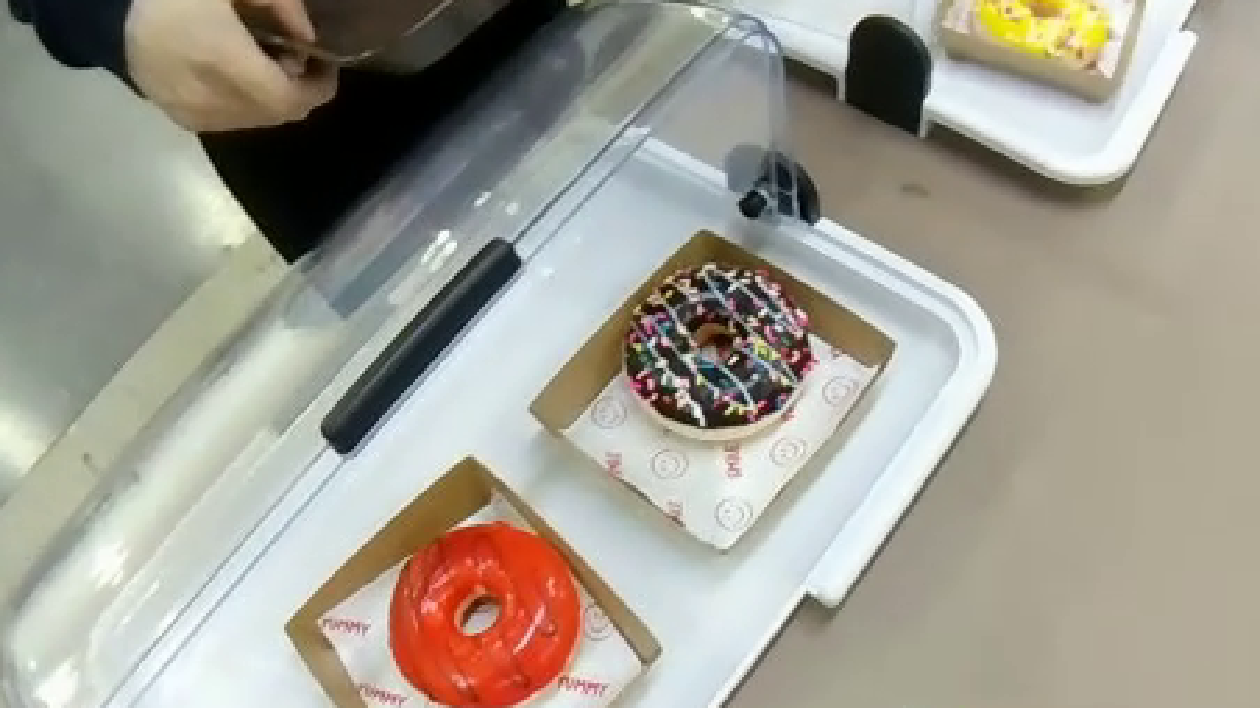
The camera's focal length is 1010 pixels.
In this frame rotated by 180 degrees, is the yellow donut at (1032, 6) to the left or right of the sprinkled chocolate donut at (717, 341)? Answer: left
To decrease the gap between the red-glazed donut at (480, 570) and the yellow donut at (1032, 6) by moving only the red-glazed donut at (480, 570), do I sweep it left or right in the image? Answer: right
In a copy of this image mirrored top-to-bottom, is the sprinkled chocolate donut at (717, 341) to the right or left of the red-glazed donut at (480, 570)? Answer: right
